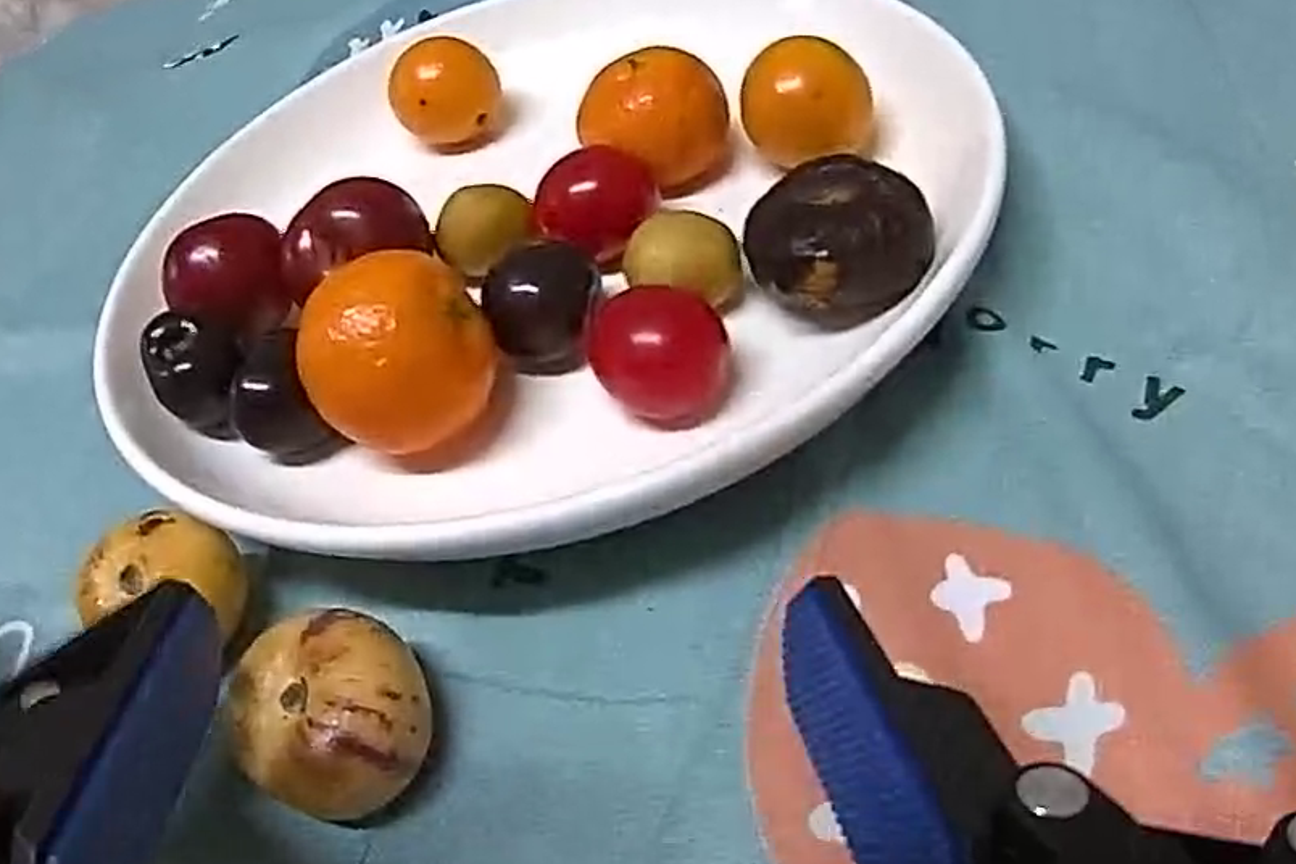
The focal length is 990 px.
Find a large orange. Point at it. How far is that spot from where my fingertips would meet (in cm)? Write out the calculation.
Where the fingertips would meet: pixel (516, 615), depth ≈ 12.9 cm
Large orange: pixel (397, 350), depth ≈ 20.9 cm
Ahead = object depth - fingertip depth = 20.9 - 12.9 = 8.0 cm
Right of the fingertips ≈ -2.5 cm
Down from the fingertips ≈ -3.5 cm
Total distance = √(ahead² + right² + down²) = √(8.0² + (-2.5)² + (-3.5)²) = 9.1 cm
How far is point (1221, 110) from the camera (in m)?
0.225
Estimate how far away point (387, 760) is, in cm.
16.2
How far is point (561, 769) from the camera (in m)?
0.167
